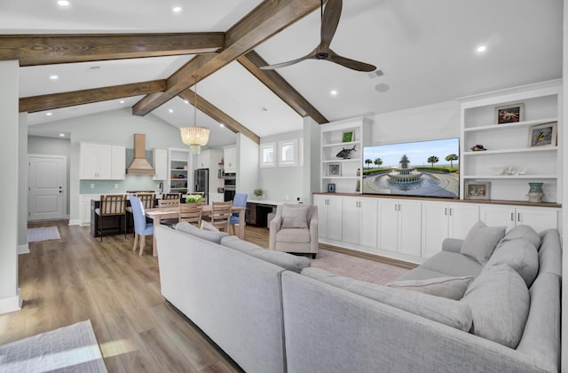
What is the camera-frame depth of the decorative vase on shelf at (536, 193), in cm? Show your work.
Edge pixels: (535, 182), (535, 202)
True size across the line of sight ~ 26.3 cm
Size in the image = 202 - 182 = 20 px
Focal length ~ 280 px
Depth = focal length * true size / size in the image = 280 * 26.3 / 20 = 368.2 cm
